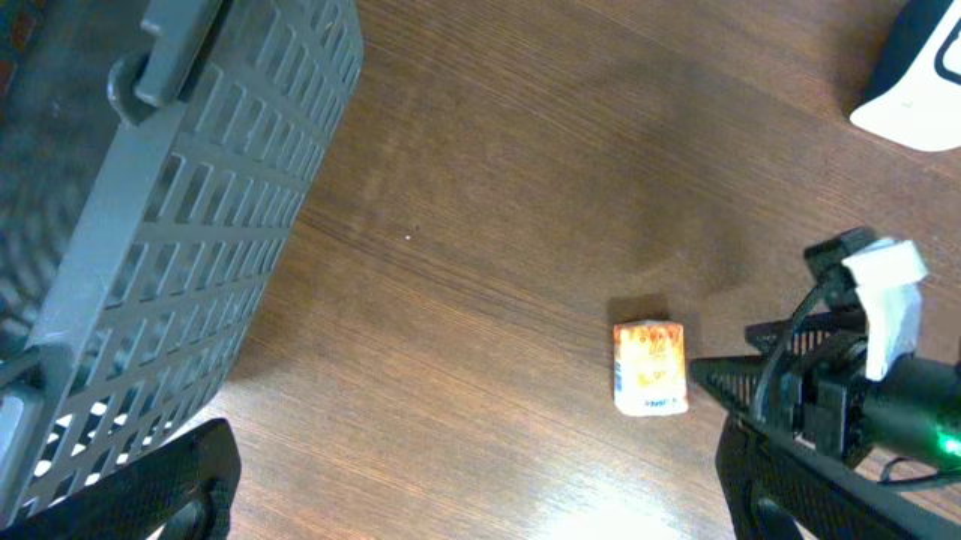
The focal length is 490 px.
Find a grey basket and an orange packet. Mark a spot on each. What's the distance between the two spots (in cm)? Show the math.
Grey basket: at (147, 294), depth ≈ 21.1 cm
Orange packet: at (649, 339), depth ≈ 40.6 cm
Offset across the image ≈ 28.9 cm
Depth offset = 40.6 - 21.1 = 19.5 cm
Total distance = √(offset across the image² + depth offset²) = √(28.9² + 19.5²) = 34.9 cm
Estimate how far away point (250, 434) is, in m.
0.420
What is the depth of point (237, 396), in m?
0.419
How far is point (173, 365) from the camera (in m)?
0.276
